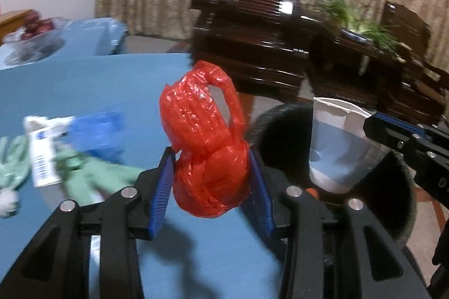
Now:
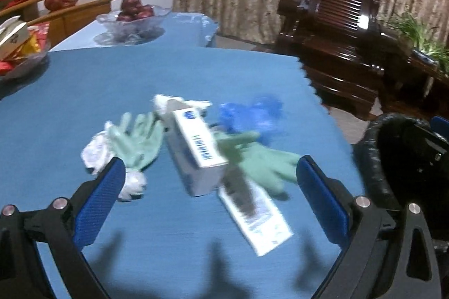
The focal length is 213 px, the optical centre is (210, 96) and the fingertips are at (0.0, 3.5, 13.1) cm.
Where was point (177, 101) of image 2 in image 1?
[36, 122]
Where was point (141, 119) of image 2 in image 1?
[17, 141]
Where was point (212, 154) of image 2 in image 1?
[48, 174]
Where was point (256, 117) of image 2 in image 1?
[97, 132]
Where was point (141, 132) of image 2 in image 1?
[16, 154]
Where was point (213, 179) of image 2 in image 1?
[56, 196]
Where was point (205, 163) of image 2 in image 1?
[40, 183]
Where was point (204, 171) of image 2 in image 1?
[40, 190]
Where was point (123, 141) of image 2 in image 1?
out of view
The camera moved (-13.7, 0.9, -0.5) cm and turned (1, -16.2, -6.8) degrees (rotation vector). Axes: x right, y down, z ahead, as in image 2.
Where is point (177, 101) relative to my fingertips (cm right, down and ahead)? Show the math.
Same point in image 1: (36, 122)
Lens distortion: too large to triangulate
Depth by eye ≈ 29.9 cm
Right of the camera ≈ -4.8 cm
Down from the camera ≈ 0.6 cm
Offset = (right, down, depth) - fingertips = (-4.8, 0.6, 29.9) - (0.0, 3.5, 13.1) = (-4.8, -2.9, 16.8) cm
Would closing now pinch that exact spot? no
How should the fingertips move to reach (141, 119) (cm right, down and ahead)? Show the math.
Same point in image 1: (17, 141)
Lens distortion: too large to triangulate
Depth by eye ≈ 31.9 cm
Right of the camera ≈ -10.9 cm
Down from the camera ≈ 3.5 cm
Offset = (right, down, depth) - fingertips = (-10.9, 3.5, 31.9) - (0.0, 3.5, 13.1) = (-10.9, 0.0, 18.8) cm
Would closing now pinch that exact spot? no
